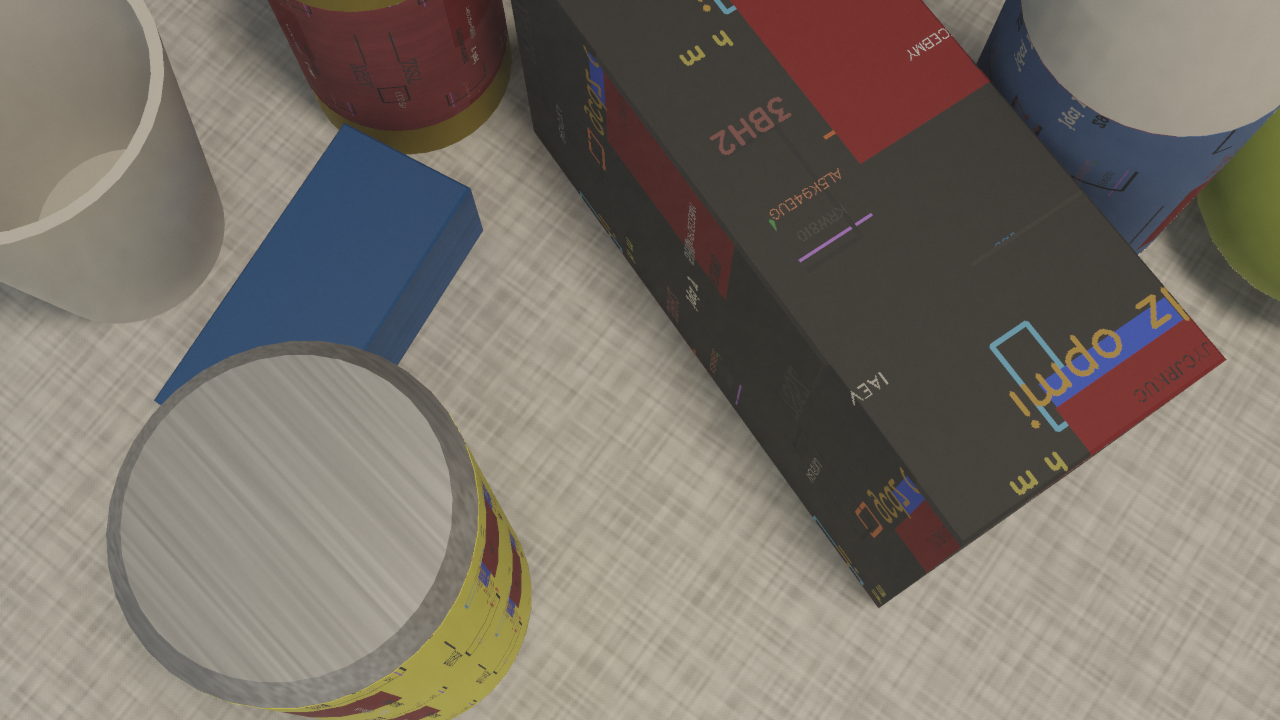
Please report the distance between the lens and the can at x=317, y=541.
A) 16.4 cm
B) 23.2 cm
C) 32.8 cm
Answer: B)
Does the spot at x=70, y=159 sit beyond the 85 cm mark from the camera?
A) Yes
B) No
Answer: B)
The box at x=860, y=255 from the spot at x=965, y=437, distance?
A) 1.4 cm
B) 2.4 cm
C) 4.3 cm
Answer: C)
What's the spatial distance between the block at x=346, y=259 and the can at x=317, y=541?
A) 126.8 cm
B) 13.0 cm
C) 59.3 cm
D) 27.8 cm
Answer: B)
